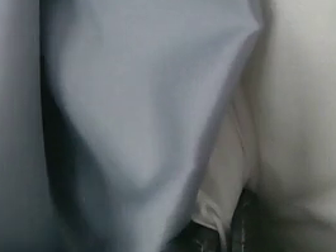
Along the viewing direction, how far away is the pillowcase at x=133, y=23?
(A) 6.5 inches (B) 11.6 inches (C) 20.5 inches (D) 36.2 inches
(A) 6.5 inches
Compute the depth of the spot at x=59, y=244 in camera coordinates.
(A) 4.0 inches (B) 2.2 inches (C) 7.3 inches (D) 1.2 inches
(C) 7.3 inches
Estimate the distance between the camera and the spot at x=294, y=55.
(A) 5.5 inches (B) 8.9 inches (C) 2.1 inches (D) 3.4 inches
(A) 5.5 inches
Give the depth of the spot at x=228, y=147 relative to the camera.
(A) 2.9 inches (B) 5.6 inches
(B) 5.6 inches
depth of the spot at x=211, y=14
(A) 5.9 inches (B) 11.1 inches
(A) 5.9 inches
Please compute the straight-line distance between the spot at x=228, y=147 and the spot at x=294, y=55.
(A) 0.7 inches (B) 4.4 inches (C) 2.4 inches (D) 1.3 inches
(D) 1.3 inches
